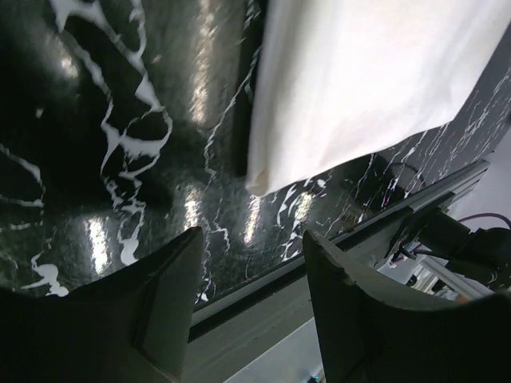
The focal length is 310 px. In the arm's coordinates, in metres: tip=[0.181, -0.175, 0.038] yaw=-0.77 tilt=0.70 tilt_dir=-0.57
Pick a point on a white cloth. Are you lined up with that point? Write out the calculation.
White cloth: at (361, 75)
Where the gripper would land if lowered vertically: (216, 200)
Offset right in the image ≈ 0.087 m
Offset up in the image ≈ 0.051 m
Image right, in the arm's axes = (cos(yaw), sin(yaw)) = (cos(-0.77), sin(-0.77)) = (0.718, -0.696)
Image up, in the arm's axes = (-sin(yaw), cos(yaw)) = (0.696, 0.718)
Move = offset right × image right + offset up × image up = 0.087 × (0.718, -0.696) + 0.051 × (0.696, 0.718) = (0.098, -0.024) m
Target = tip + move = (0.181, -0.175) + (0.098, -0.024) = (0.279, -0.199) m
Distance to move = √(0.098² + (-0.024)²) = 0.101 m
Lined up (within 0.02 m)? 0.101 ≥ 0.02, so no
